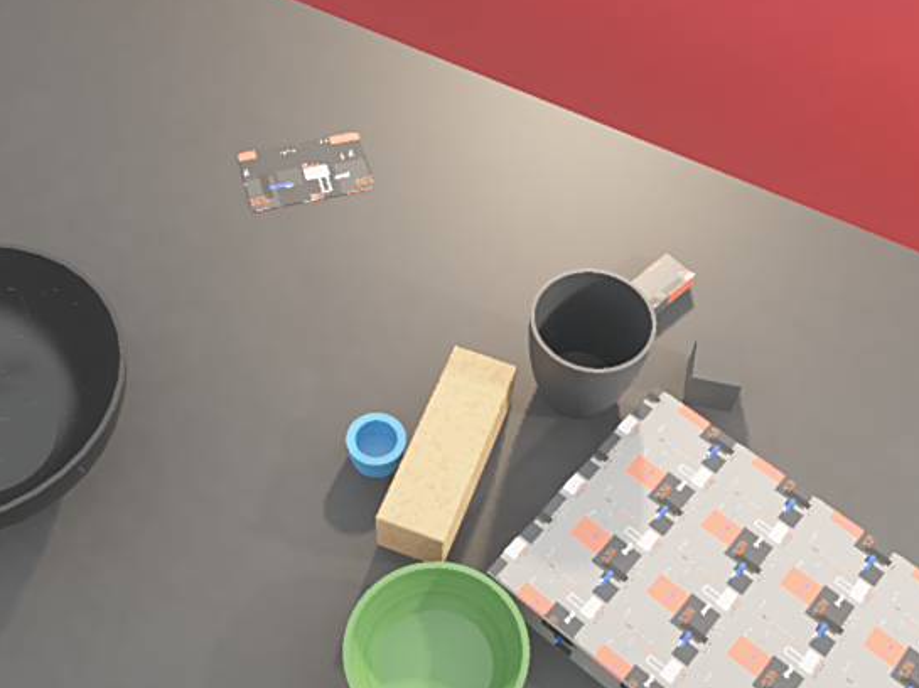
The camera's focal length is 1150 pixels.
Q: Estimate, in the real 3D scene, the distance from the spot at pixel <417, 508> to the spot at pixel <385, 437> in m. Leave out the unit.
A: 0.072
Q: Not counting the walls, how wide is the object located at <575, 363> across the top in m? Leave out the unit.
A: 0.068
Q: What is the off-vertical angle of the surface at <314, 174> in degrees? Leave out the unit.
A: 90
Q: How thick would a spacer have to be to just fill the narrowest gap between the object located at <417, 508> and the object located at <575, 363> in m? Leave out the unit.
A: 0.009
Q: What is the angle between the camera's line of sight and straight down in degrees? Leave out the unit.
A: 34
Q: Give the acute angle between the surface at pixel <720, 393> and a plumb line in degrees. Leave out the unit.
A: 0
